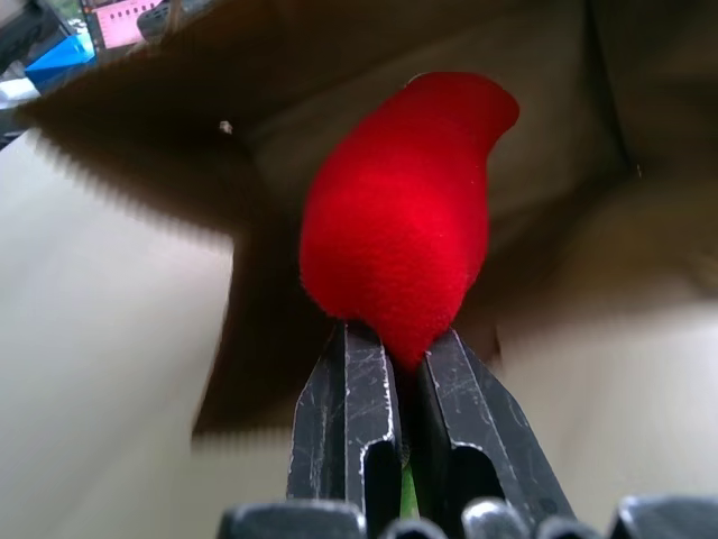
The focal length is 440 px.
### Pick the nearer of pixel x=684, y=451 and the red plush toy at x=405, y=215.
The red plush toy at x=405, y=215.

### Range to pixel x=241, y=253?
7.6 inches.

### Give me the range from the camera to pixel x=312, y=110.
7.2 inches.

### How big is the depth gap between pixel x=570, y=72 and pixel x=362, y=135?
3.6 inches.

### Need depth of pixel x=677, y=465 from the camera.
6.0 inches.

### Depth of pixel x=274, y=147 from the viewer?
7.7 inches.

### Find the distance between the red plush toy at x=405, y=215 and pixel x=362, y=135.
1.3 inches.

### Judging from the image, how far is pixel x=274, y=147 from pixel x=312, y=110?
1.0 inches.

